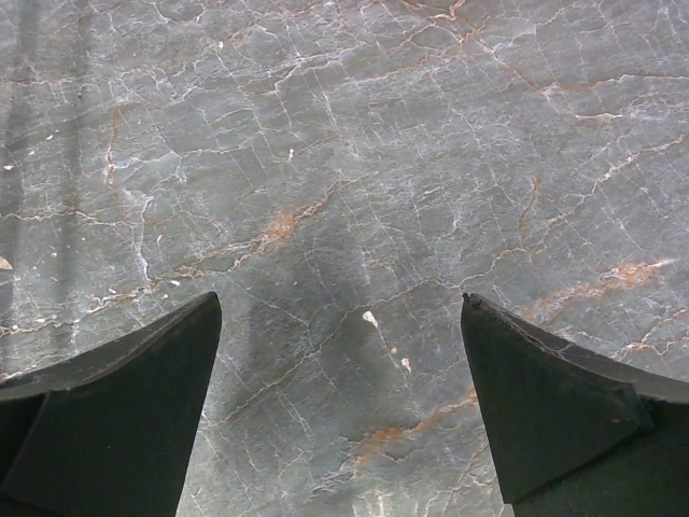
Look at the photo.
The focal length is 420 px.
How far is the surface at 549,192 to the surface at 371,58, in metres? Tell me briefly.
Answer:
Going straight from the surface at 549,192 to the surface at 371,58 covers 0.112 metres.
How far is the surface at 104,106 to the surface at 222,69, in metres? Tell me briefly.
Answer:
Going straight from the surface at 104,106 to the surface at 222,69 covers 0.059 metres.
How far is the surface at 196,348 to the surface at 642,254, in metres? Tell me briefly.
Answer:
Going straight from the surface at 196,348 to the surface at 642,254 covers 0.202 metres.
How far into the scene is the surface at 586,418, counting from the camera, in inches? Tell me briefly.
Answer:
The camera sees the surface at 586,418 at a depth of 2.9 inches.
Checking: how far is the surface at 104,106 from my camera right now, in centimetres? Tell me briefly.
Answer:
The range from the camera to the surface at 104,106 is 20.1 centimetres.
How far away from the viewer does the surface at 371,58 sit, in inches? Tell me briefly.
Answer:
The z-distance from the camera to the surface at 371,58 is 8.5 inches.
